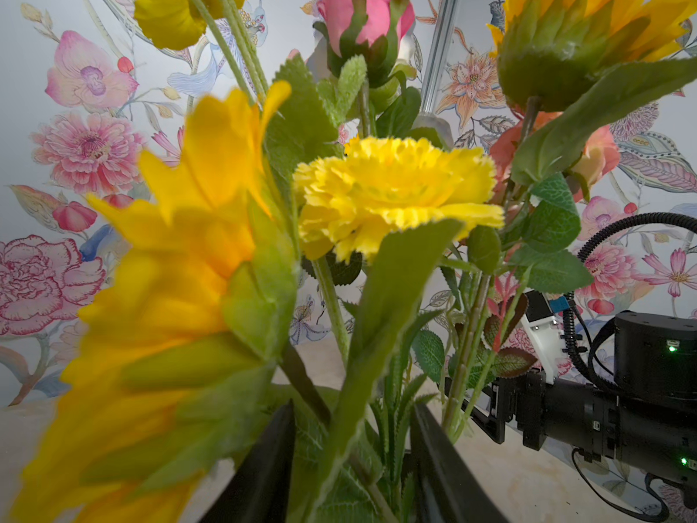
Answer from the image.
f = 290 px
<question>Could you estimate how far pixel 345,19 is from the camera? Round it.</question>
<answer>about 15 centimeters</answer>
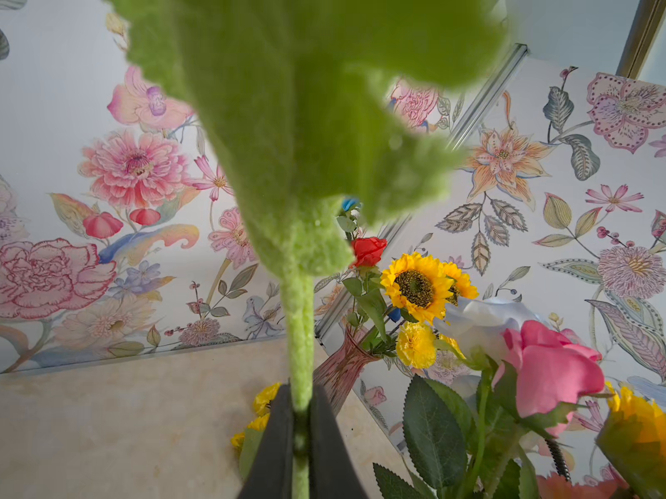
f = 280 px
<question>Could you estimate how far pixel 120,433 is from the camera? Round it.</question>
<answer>about 39 centimeters</answer>
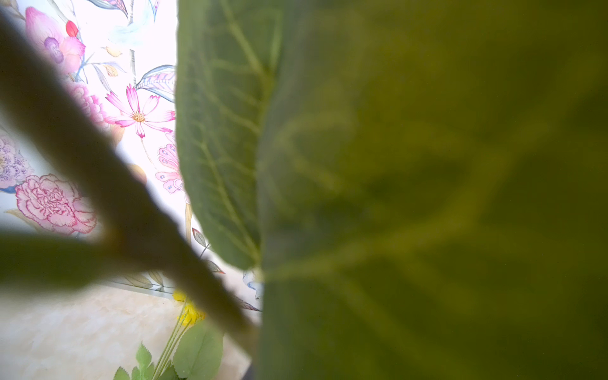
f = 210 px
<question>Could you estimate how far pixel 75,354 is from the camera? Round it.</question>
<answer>about 35 centimeters</answer>
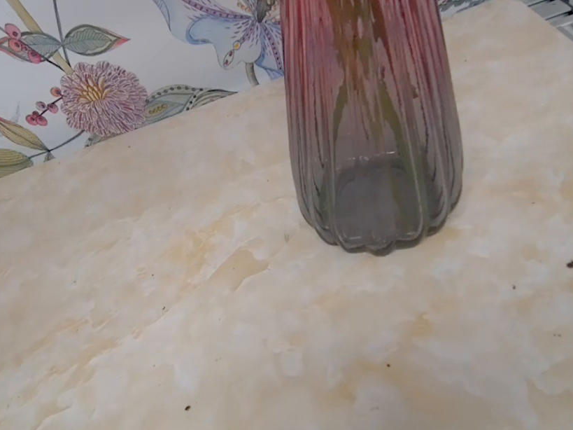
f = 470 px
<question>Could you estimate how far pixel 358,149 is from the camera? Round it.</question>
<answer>about 26 centimeters</answer>
